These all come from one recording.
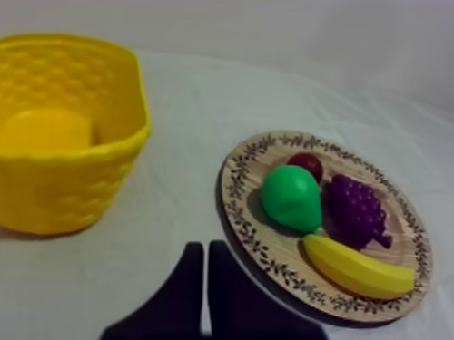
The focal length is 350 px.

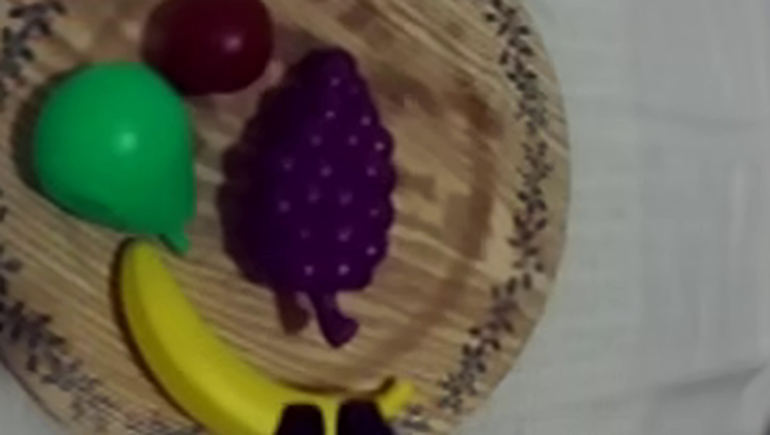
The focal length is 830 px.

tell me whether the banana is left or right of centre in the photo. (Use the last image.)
Left.
